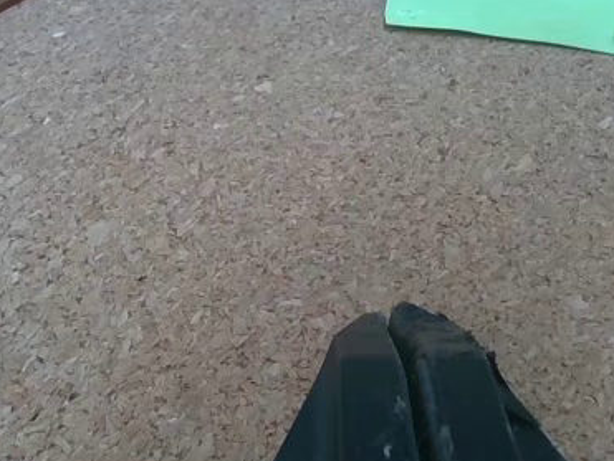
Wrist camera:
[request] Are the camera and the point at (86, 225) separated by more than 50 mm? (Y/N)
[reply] Y.
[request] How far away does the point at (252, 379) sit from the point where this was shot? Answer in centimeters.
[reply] 10.1 cm.
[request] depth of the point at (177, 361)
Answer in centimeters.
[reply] 10.3 cm.
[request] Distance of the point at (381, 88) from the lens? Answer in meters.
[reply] 0.149 m.
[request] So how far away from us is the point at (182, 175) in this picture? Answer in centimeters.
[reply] 13.2 cm.
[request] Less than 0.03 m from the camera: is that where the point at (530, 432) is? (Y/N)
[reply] N.
